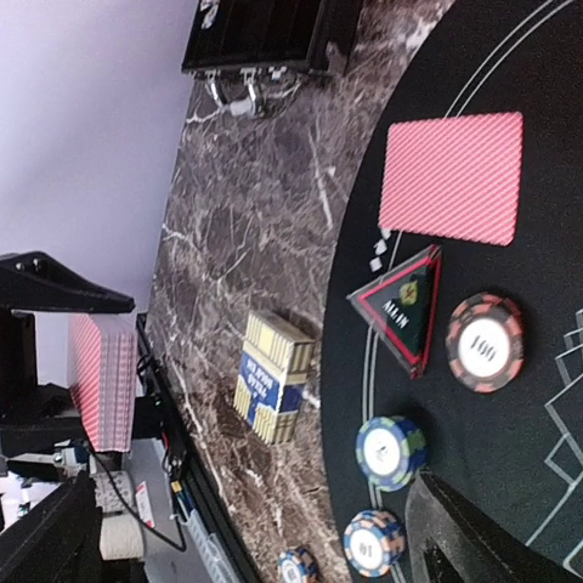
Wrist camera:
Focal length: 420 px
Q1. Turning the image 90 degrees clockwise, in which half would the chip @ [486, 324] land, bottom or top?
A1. bottom

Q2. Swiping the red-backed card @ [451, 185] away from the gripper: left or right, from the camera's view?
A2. right

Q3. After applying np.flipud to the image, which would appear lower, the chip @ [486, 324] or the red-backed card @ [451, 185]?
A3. the red-backed card

